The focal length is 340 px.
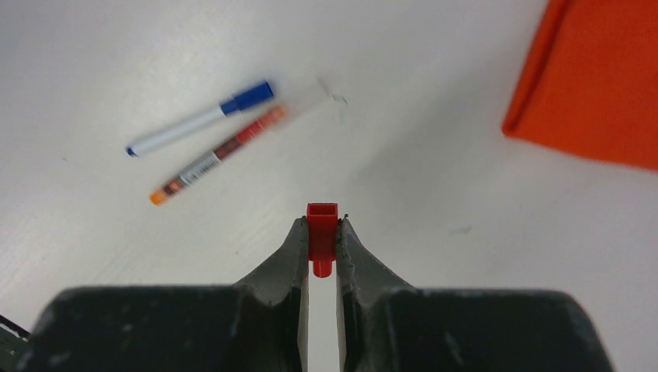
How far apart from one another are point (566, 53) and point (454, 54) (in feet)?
0.215

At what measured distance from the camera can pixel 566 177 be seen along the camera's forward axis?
0.804 ft

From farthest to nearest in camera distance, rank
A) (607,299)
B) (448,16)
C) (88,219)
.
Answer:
(607,299)
(88,219)
(448,16)

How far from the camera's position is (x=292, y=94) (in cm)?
21.9

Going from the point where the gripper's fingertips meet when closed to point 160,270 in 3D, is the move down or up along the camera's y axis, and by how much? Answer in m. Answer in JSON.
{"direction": "down", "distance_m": 0.047}

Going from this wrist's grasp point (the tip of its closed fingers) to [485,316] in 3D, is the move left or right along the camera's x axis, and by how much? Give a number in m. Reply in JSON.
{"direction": "right", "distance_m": 0.017}

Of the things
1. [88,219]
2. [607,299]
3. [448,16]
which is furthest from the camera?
[607,299]

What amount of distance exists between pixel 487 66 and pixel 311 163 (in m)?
0.133

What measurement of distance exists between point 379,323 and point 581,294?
1.053 feet

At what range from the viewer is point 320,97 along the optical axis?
0.220m

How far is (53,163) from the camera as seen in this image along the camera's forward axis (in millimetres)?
226

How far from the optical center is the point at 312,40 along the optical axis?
20.9cm

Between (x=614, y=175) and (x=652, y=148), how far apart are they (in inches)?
1.10

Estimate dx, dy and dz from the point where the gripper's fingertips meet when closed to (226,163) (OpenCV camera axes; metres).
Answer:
(-0.068, -0.033, 0.081)

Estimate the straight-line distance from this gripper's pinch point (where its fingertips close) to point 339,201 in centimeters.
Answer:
9.5

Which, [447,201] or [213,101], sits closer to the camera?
[213,101]

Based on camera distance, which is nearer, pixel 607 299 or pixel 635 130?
pixel 635 130

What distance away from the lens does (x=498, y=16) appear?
0.209m

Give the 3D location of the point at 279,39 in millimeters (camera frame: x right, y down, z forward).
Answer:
(-30, -92, 208)

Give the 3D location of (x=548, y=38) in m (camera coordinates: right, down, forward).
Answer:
(0.138, -0.093, 0.207)

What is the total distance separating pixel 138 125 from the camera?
0.722ft

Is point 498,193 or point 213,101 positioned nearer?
point 213,101

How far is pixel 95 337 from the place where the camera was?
0.105 feet

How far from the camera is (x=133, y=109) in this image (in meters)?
0.217

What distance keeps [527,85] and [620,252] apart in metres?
0.167

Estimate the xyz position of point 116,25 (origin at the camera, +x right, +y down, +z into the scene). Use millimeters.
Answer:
(-128, -98, 201)
